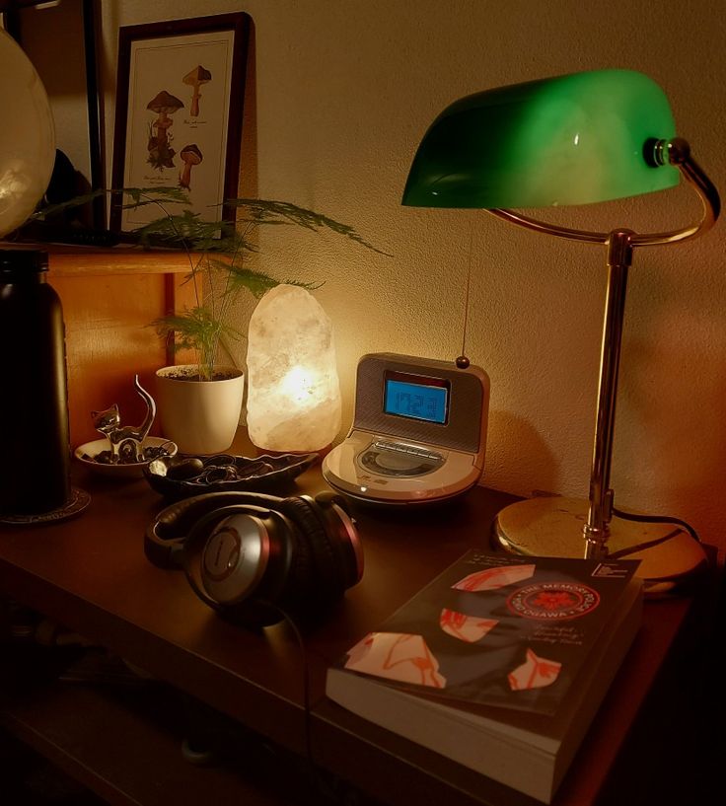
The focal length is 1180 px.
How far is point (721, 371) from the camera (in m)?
0.939
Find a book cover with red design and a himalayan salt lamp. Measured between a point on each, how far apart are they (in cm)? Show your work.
Book cover with red design: pixel (498, 663), depth ≈ 72.9 cm
Himalayan salt lamp: pixel (292, 373), depth ≈ 106.8 cm
Offset in the image plane ≈ 23.9 cm
Depth offset = 106.8 − 72.9 = 33.9 cm
Distance = √(offset in the image plane² + depth offset²) = √(23.9² + 33.9²) = 41.5 cm
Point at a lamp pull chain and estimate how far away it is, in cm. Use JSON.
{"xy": [464, 356], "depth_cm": 104.6}
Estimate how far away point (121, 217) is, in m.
1.285
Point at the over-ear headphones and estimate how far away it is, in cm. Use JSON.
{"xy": [258, 551], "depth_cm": 79.7}
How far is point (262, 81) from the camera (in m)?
1.156
